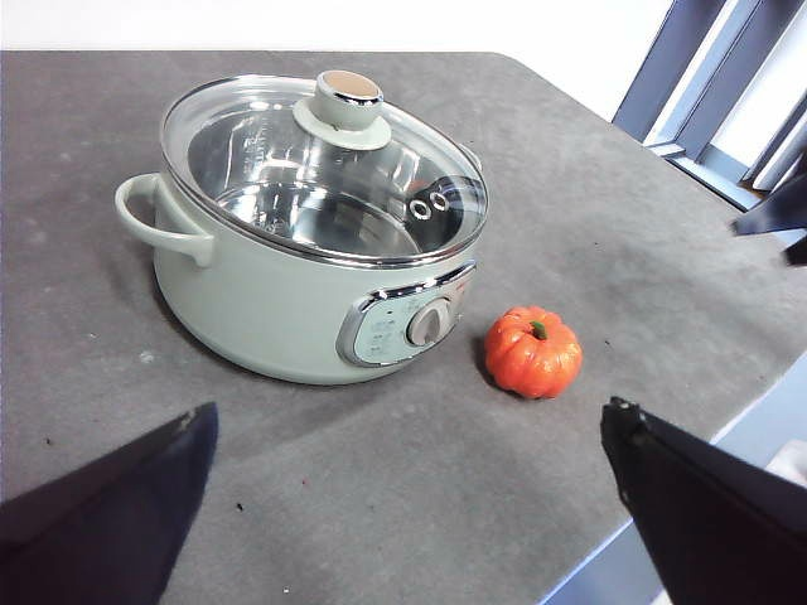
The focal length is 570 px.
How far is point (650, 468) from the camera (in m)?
0.11
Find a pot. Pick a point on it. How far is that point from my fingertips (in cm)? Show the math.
Where the fingertips would meet: at (412, 418), depth ≈ 13.3 cm
Pot: at (271, 296), depth ≈ 36.0 cm
Forward = object depth - fingertip depth = 36.0 - 13.3 = 22.7 cm
Right of the fingertips ≈ -8.9 cm
Down from the fingertips ≈ -3.1 cm
Distance = √(forward² + right² + down²) = √(22.7² + (-8.9)² + (-3.1)²) = 24.6 cm
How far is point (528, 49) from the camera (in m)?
1.27
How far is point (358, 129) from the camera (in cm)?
39.7
